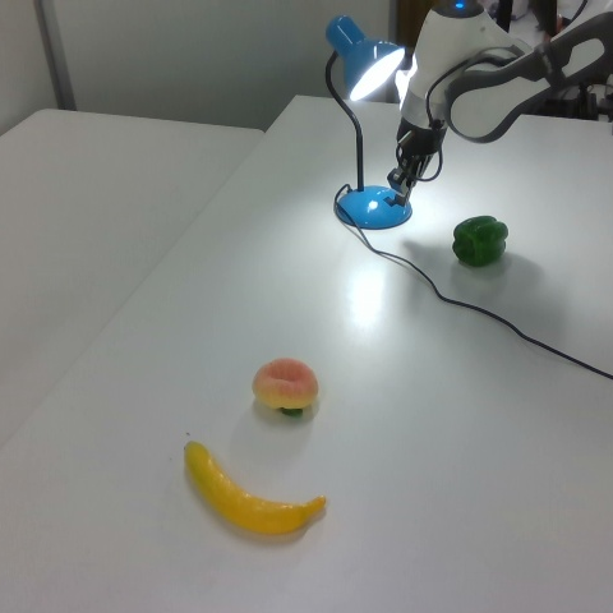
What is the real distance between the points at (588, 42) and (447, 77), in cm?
22.3
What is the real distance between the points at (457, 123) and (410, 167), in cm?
20.7
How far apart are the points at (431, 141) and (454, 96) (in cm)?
17.1
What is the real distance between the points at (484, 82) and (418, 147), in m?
0.216
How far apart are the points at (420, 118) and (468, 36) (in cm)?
14.2
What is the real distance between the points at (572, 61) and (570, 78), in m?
0.022
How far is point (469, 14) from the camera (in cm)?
106.2
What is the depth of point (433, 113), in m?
1.162
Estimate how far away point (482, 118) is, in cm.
103.0
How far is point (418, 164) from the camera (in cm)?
125.7
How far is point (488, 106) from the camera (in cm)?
102.0
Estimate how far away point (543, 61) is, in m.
0.969
